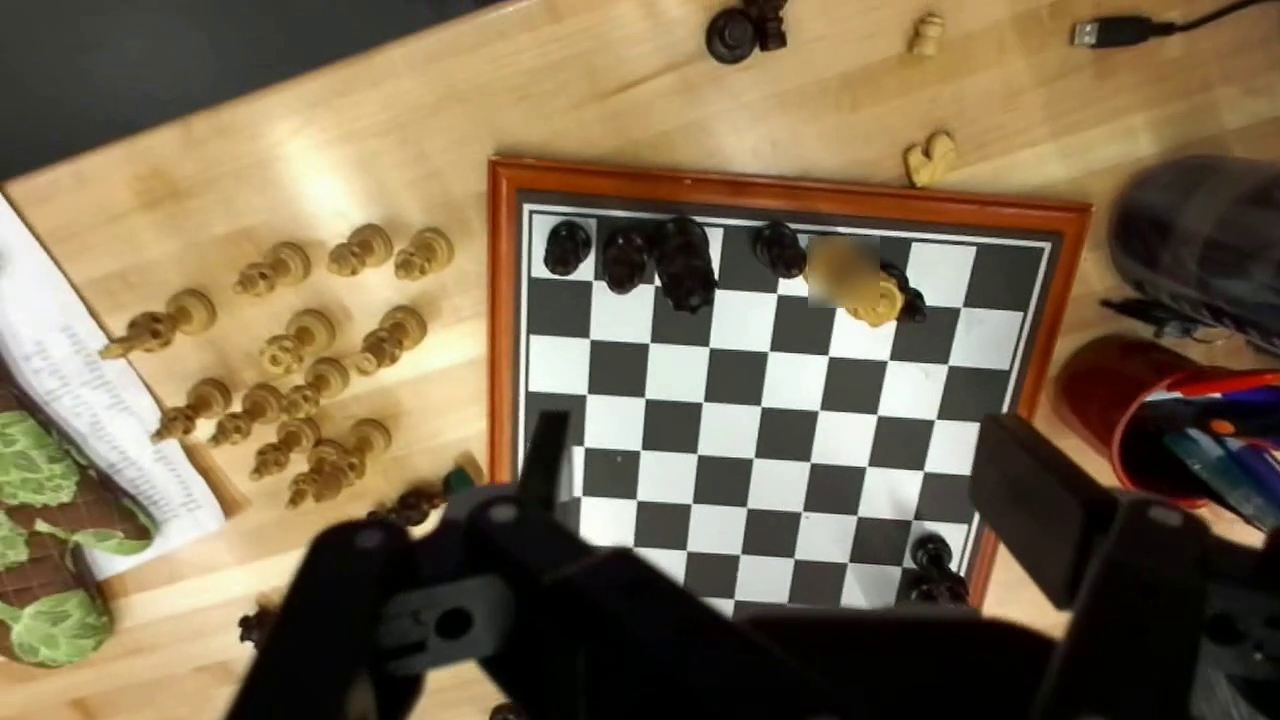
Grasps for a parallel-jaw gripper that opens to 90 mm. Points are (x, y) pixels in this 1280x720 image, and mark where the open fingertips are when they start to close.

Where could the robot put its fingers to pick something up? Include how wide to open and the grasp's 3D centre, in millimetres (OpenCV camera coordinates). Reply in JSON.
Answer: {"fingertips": [[340, 224], [377, 281]], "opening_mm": 41, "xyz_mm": [-175, -67, 457]}

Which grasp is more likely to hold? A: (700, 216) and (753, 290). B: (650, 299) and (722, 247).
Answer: B

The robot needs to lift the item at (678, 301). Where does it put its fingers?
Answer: [[642, 283], [731, 261]]

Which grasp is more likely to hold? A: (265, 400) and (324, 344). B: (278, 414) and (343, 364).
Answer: B

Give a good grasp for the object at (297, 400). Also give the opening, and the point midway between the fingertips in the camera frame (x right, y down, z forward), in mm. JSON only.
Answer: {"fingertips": [[276, 410], [348, 372]], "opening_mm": 58, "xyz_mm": [-216, 21, 482]}

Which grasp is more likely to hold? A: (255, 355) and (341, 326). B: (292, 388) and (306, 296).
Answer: A

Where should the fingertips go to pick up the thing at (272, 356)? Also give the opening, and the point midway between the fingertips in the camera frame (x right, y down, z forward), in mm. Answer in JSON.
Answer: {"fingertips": [[255, 361], [343, 324]], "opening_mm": 66, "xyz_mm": [-223, -11, 479]}

